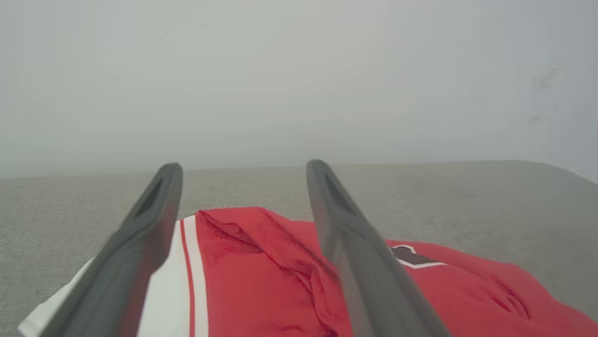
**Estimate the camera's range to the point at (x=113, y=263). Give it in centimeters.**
Approx. 6.3 cm

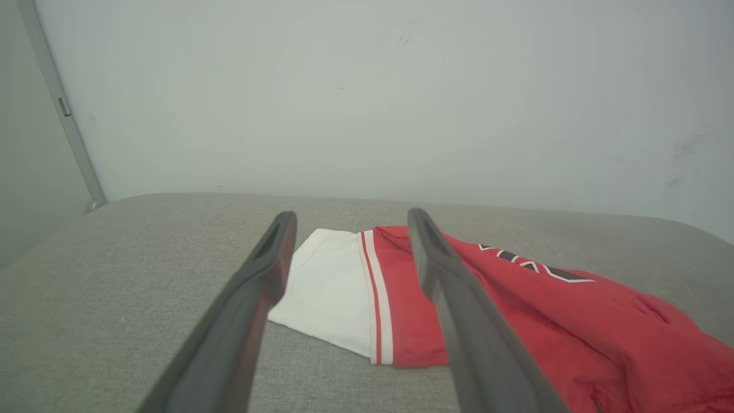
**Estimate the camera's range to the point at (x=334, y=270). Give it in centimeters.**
Approx. 30.6 cm

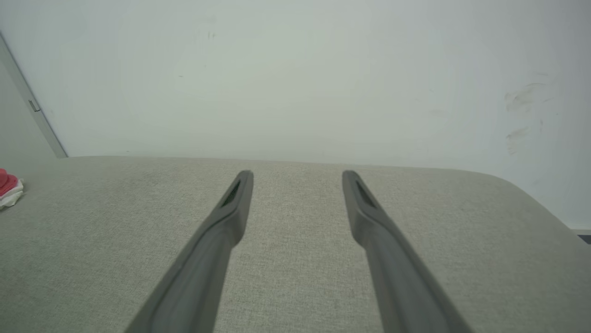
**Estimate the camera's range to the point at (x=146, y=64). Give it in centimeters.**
Approx. 58.9 cm

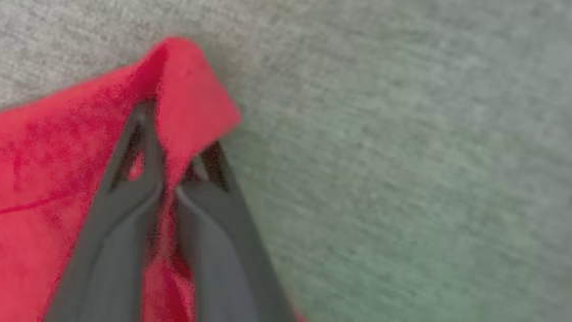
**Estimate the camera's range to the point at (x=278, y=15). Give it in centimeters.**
Approx. 9.0 cm

